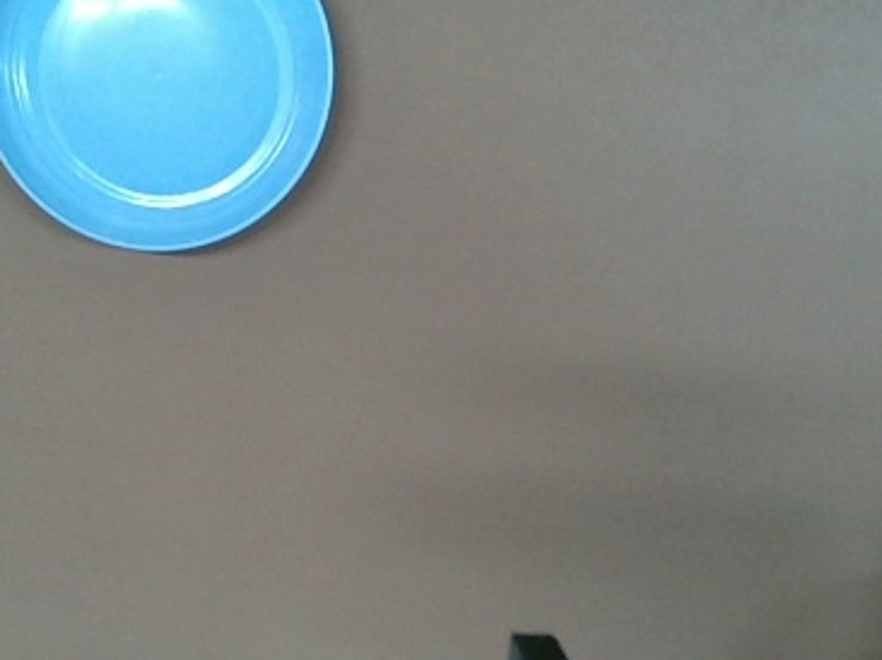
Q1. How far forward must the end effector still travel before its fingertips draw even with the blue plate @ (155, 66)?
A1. 39.0 cm from the fingertips.

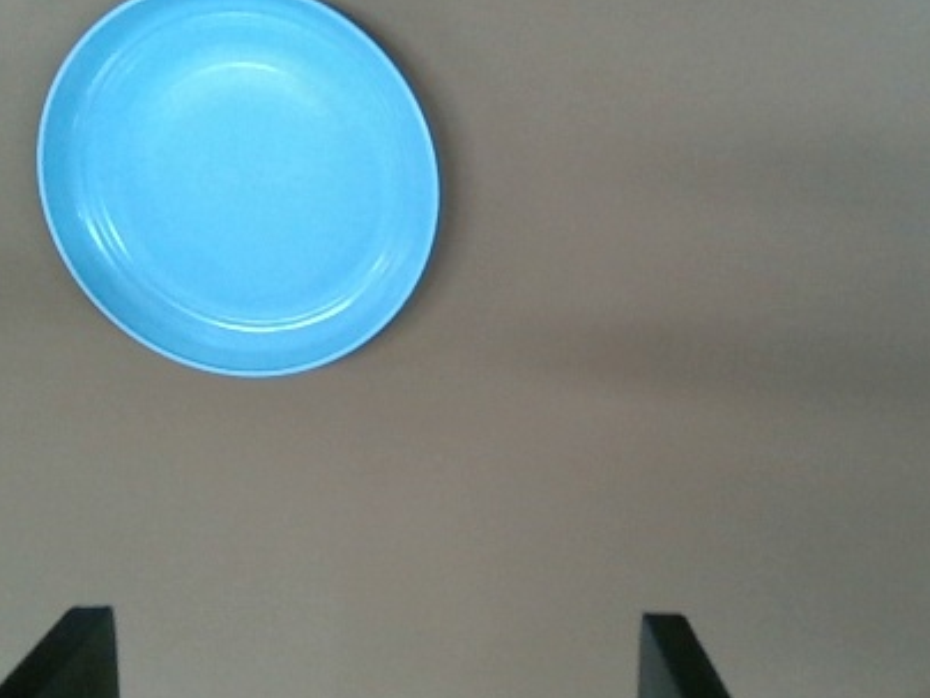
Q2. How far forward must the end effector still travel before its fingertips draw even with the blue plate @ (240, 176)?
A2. 30.5 cm from the fingertips.

